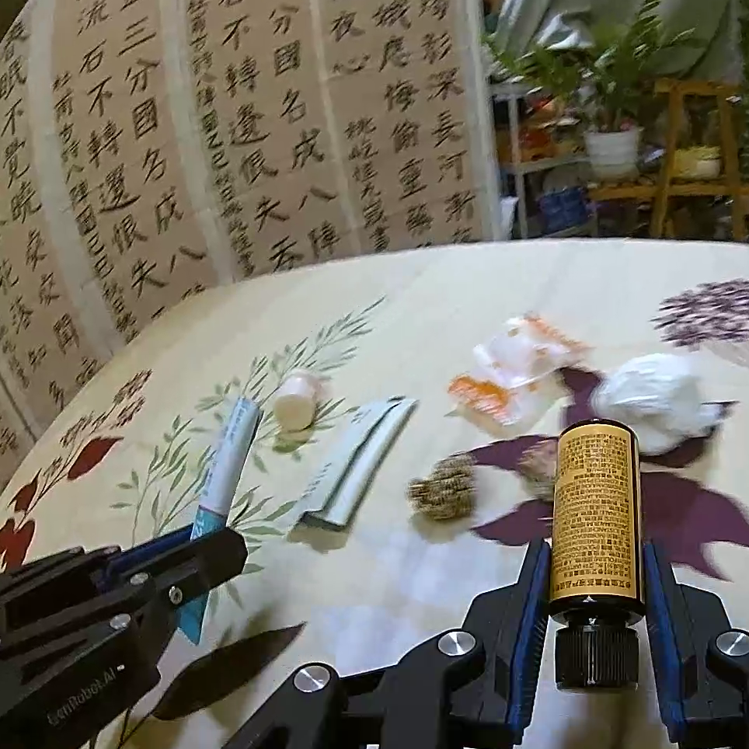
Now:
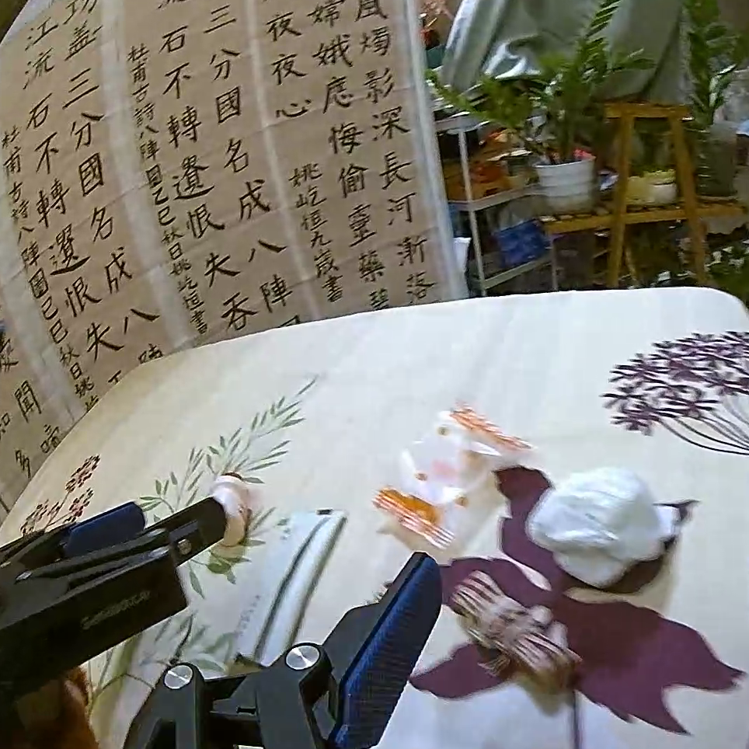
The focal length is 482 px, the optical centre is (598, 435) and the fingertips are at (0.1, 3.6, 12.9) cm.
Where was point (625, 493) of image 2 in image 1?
[680, 371]
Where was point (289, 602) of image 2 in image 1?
[360, 468]
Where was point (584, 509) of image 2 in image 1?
[645, 380]
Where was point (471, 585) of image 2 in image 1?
[536, 450]
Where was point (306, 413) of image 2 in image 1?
[374, 326]
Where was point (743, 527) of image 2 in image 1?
out of view
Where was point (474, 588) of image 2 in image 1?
[539, 452]
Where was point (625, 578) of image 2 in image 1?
[674, 451]
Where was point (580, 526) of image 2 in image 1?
[642, 392]
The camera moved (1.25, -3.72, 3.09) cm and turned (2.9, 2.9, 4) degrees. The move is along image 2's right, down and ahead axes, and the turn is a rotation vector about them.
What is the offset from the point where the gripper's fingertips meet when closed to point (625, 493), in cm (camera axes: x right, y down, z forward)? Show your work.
In image 1: (680, 371)
Lens distortion: small
Without the rotation = (680, 371) rotated by (-2.9, -2.9, -4) degrees = (651, 391)
Parallax in y = 391 − 493 = -102 px
Pixels from centre = 391 − 435 = -44 px
Depth = (focal length × move down − pixels from centre × move ahead) / parallax = (482 × (-3.72) − (-44) × 3.09) / (-102) = (-1793.04 − (-135.96)) / (-102) = -1657.08 / (-102) = 16.2 cm
Right of the camera = (x − centre x) × depth / focal length = (625 − 598) × 16.2 / 482 = 0.9 cm
Down from the camera = (y − centre y) × depth / focal length = (493 − 435) × 16.2 / 482 = 1.9 cm
Offset = (right, down, depth) − fingertips = (0.9, 1.9, 16.2) − (0.1, 3.6, 12.9) = (0.8, -1.7, 3.3) cm
Between the fingers? no
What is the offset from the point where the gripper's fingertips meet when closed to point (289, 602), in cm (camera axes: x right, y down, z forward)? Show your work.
In image 1: (360, 468)
Lens distortion: too large to triangulate
Estimated depth ≈ 16.7 cm
Right of the camera ≈ -13.4 cm
Down from the camera ≈ 7.2 cm
Offset = (right, down, depth) − fingertips = (-13.4, 7.2, 16.7) − (0.1, 3.6, 12.9) = (-13.5, 3.6, 3.8) cm
Between the fingers? no
